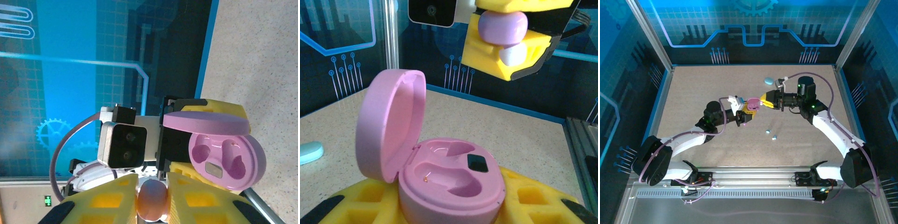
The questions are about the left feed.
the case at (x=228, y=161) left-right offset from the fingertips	right by 5 centimetres
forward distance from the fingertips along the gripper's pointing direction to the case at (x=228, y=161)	3 centimetres
